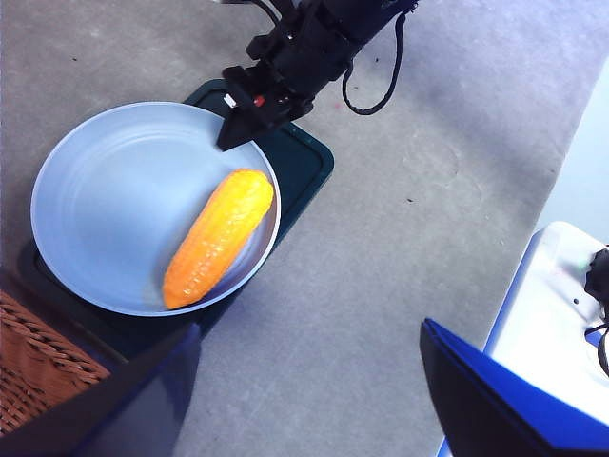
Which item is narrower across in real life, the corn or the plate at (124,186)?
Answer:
The corn.
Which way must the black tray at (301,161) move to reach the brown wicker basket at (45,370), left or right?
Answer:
Left.
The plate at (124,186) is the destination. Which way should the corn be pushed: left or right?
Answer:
Left.
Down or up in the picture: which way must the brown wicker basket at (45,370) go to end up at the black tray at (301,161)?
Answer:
Up.
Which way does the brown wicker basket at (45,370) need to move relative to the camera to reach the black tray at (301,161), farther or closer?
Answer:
Farther.
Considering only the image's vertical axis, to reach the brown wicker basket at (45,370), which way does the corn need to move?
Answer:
Down.
